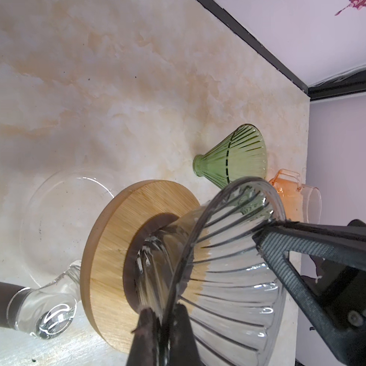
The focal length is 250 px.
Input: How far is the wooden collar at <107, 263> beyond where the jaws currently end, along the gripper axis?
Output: 4.2 cm
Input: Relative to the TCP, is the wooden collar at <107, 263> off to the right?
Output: No
